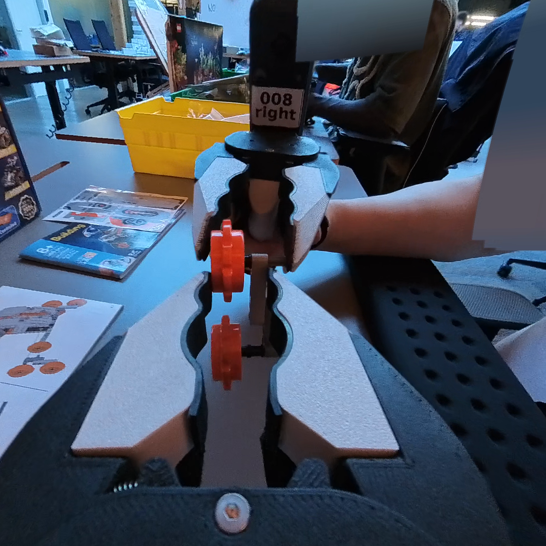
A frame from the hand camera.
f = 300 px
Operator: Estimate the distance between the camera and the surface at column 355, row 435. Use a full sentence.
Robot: The depth of the surface at column 355, row 435 is 65 mm.
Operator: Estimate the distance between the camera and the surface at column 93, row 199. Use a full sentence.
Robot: The depth of the surface at column 93, row 199 is 455 mm.
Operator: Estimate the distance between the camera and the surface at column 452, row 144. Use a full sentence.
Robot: The depth of the surface at column 452, row 144 is 1120 mm.
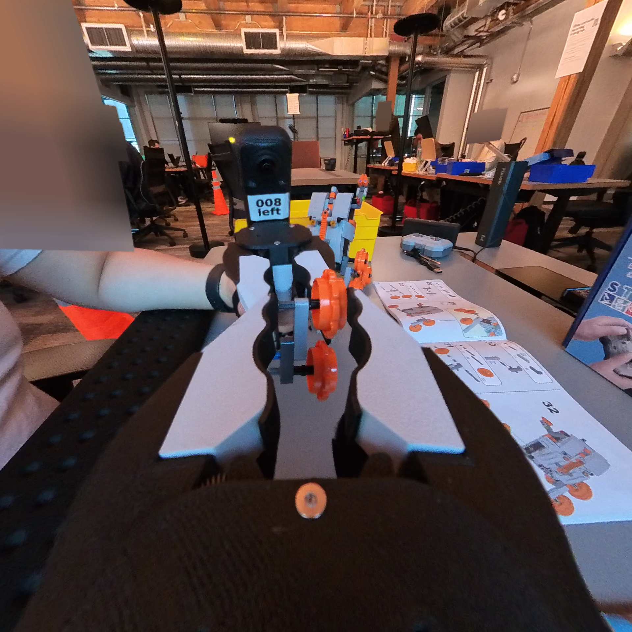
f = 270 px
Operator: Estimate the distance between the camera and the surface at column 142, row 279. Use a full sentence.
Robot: The depth of the surface at column 142, row 279 is 338 mm.
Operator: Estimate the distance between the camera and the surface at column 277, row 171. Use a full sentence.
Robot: The depth of the surface at column 277, row 171 is 229 mm.
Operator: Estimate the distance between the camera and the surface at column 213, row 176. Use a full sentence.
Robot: The depth of the surface at column 213, row 176 is 4659 mm.
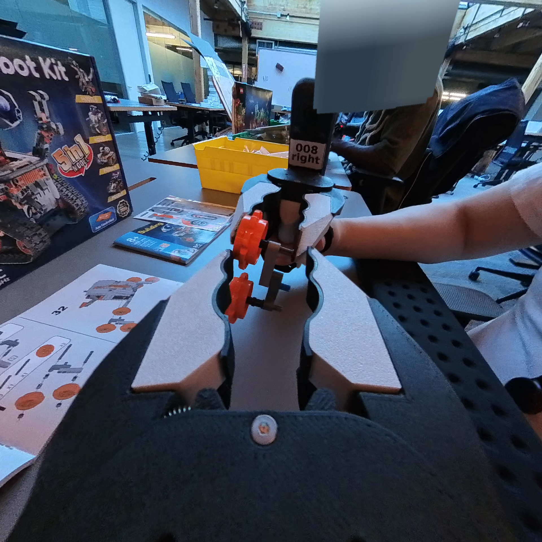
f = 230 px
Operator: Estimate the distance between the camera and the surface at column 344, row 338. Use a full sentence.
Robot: The depth of the surface at column 344, row 338 is 76 mm.
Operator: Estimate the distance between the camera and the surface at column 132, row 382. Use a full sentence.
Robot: The depth of the surface at column 132, row 382 is 64 mm.
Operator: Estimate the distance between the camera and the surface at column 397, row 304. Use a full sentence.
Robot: The depth of the surface at column 397, row 304 is 275 mm.
